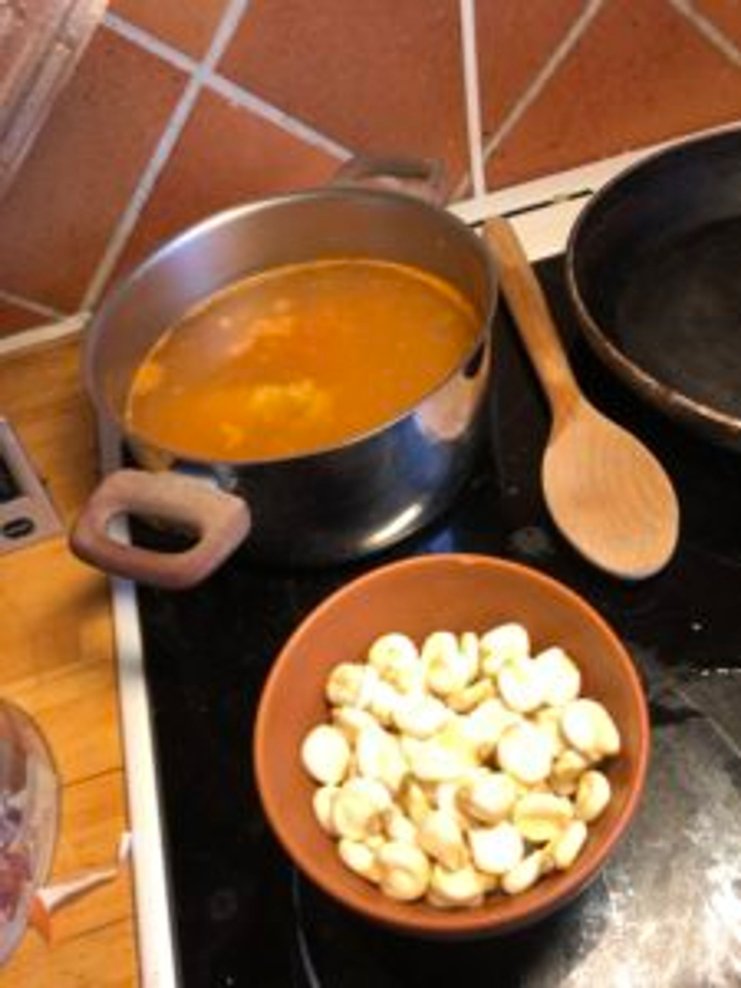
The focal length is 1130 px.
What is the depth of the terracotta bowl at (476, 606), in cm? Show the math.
Edge pixels: (253, 745), (651, 745)
Actual size ≈ 17.0 cm
Size in the image = 651 − 253 = 398 px
Distance from the camera = focal length × actual size ÷ size in the image = 1130 × 17.0 ÷ 398 = 48.3 cm
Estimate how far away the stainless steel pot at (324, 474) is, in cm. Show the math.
Edge pixels: (347, 163), (347, 557)
Actual size ≈ 19.4 cm
Size in the image = 557 − 163 = 394 px
Distance from the camera = focal length × actual size ÷ size in the image = 1130 × 19.4 ÷ 394 = 55.6 cm
